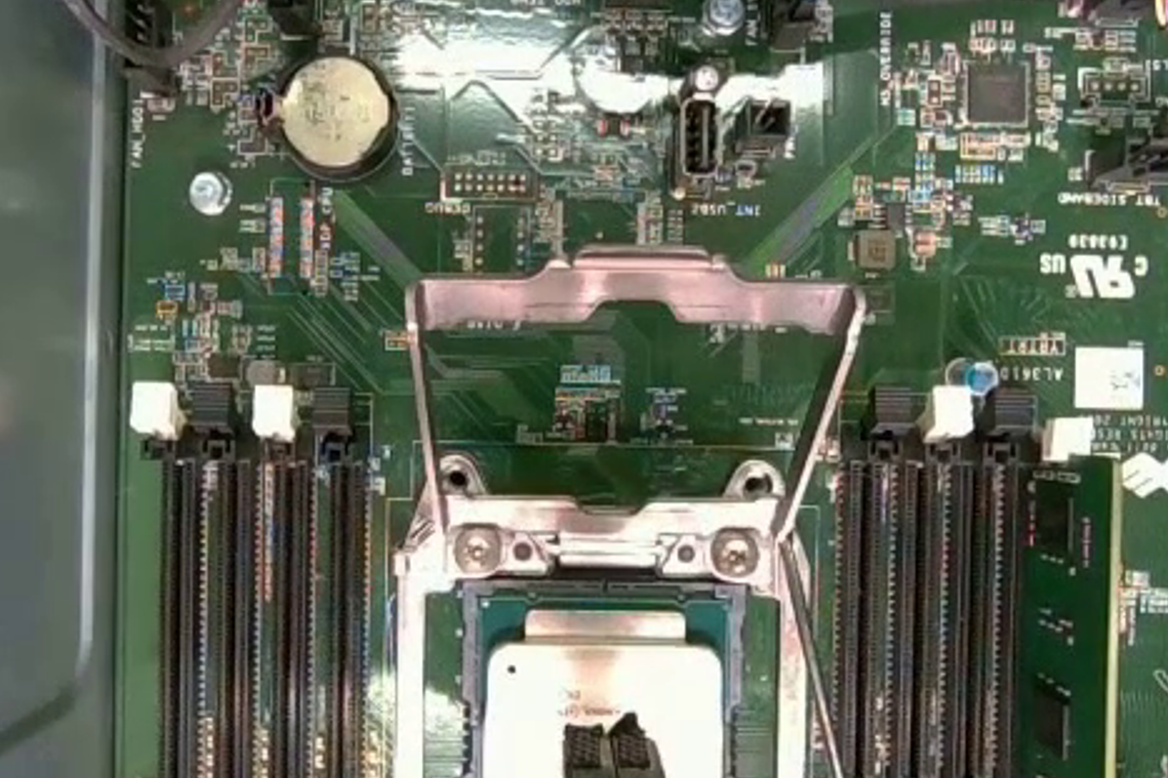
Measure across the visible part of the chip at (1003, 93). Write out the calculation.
Real size ≈ 1.2 cm
Edge pixels: (966, 93), (1029, 93)
Size in the image = 1029 − 966 = 63 px
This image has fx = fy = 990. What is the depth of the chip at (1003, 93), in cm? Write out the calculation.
Distance from the camera = focal length × real size ÷ size in the image = 990 × 1.2 ÷ 63 = 18.9 cm
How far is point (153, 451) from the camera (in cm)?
17.0
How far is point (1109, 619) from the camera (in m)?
0.153
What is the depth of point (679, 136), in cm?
17.3
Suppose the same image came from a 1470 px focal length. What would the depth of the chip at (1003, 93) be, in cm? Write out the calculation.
Distance from the camera = focal length × real size ÷ size in the image = 1470 × 1.2 ÷ 63 = 28.0 cm
